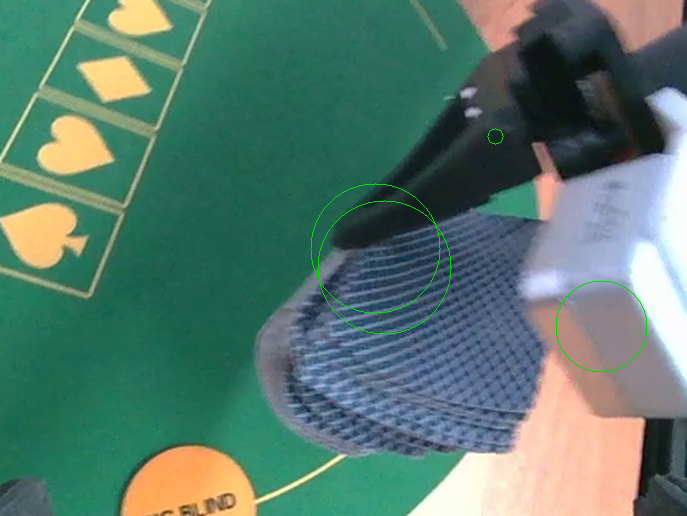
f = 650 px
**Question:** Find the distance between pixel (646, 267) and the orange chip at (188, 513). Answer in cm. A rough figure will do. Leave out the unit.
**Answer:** 19

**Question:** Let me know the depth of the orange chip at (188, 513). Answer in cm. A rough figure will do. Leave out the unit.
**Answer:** 23

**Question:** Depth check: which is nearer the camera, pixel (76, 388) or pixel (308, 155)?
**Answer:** pixel (76, 388)

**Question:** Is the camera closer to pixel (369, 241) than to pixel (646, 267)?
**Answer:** No

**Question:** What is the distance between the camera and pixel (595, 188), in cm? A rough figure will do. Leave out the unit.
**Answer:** 14

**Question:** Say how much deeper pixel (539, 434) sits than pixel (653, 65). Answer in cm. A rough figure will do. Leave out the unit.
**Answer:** 14

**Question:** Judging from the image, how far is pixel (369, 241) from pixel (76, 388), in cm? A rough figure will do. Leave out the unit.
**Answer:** 13

